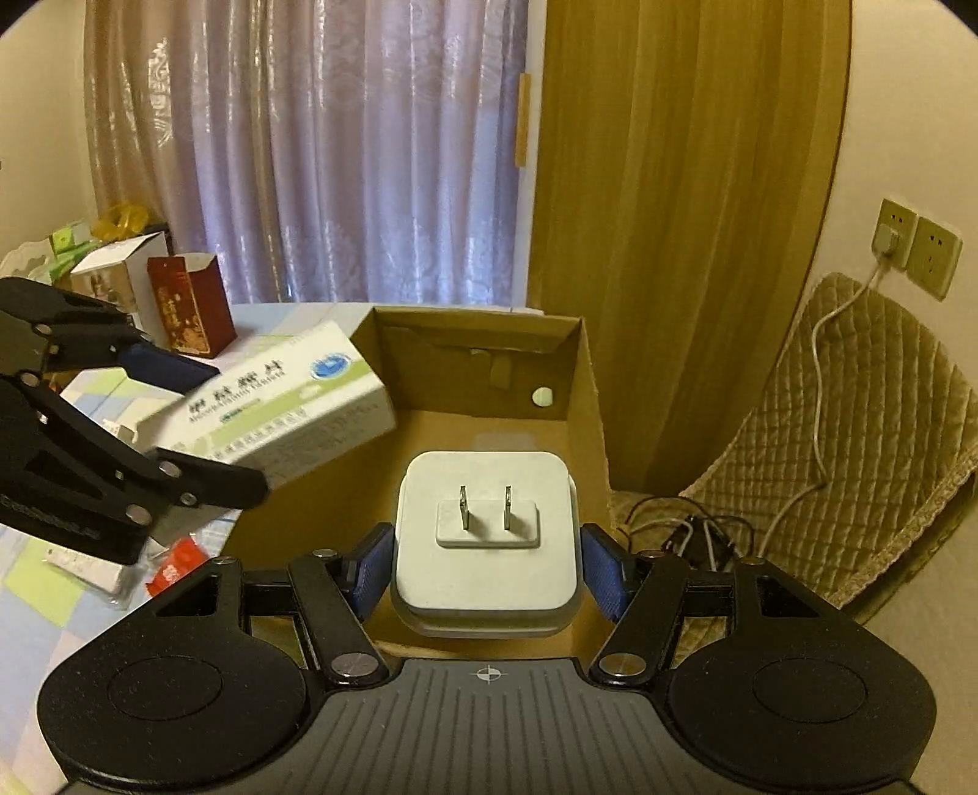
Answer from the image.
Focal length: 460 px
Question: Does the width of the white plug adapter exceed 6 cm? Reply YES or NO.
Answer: NO

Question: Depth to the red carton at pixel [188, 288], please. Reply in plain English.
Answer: From the lens, the red carton at pixel [188, 288] is about 50.1 cm away.

